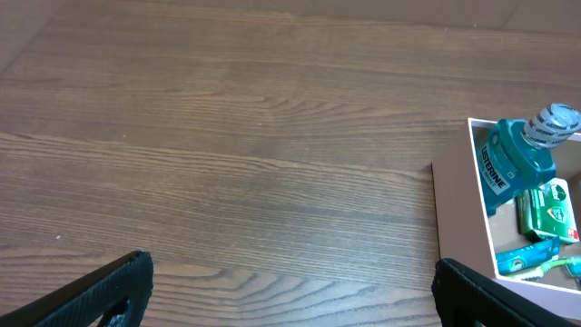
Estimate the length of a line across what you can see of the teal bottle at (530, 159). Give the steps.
Physical span ≈ 7.3 cm
Opposite edges: (506, 119), (544, 181)
Apparent span = √((544 − 506)² + (181 − 119)²) = 73 px
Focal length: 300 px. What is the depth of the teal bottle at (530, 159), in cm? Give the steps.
Depth = focal length × physical span ÷ apparent span = 300 × 7.3 ÷ 73 = 30.0 cm
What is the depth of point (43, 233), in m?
0.366
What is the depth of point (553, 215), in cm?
36.2
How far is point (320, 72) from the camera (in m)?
0.531
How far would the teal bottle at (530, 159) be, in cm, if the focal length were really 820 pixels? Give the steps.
Depth = focal length × physical span ÷ apparent span = 820 × 7.3 ÷ 73 = 82.0 cm
